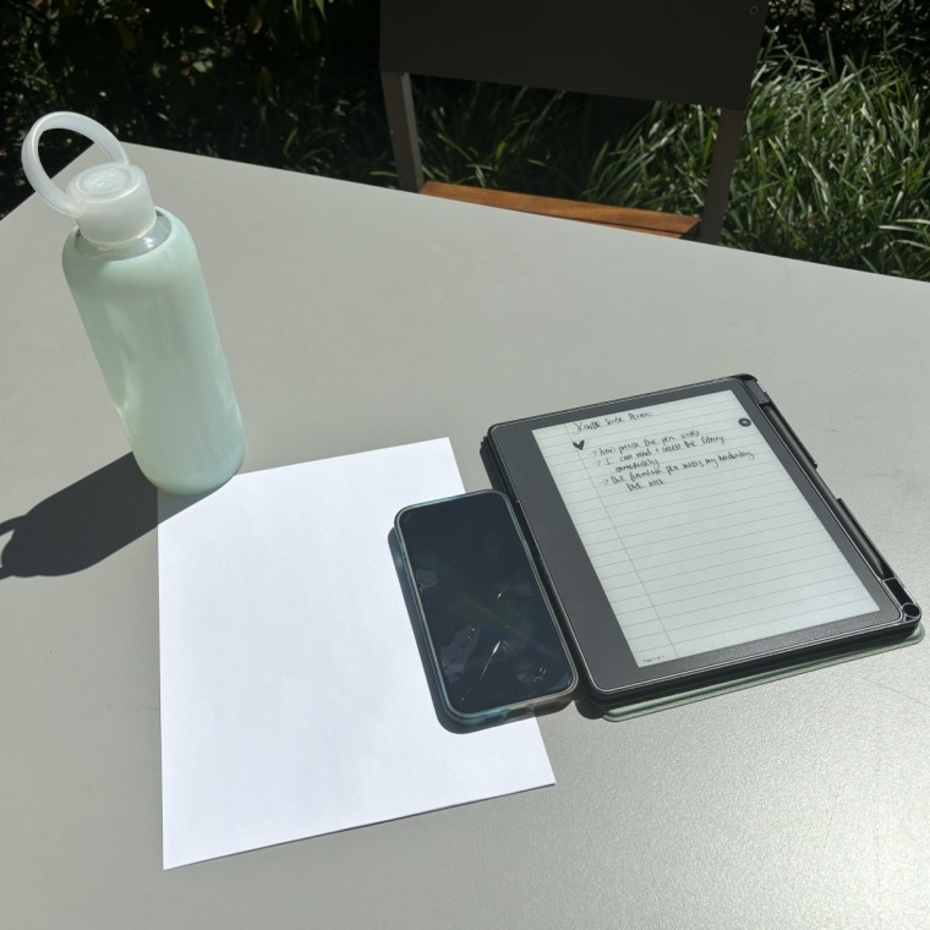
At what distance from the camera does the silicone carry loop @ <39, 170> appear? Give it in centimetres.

About 80.5 cm from the camera.

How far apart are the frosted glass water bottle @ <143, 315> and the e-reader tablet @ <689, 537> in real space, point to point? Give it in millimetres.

Just about 378 mm.

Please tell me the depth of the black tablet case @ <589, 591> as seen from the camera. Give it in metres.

Estimated at 0.897 m.

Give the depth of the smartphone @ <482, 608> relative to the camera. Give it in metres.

Looks like 0.884 m.

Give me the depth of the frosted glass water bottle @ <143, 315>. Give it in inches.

Its depth is about 33.3 in.

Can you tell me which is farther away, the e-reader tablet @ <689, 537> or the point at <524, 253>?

My answer is the point at <524, 253>.

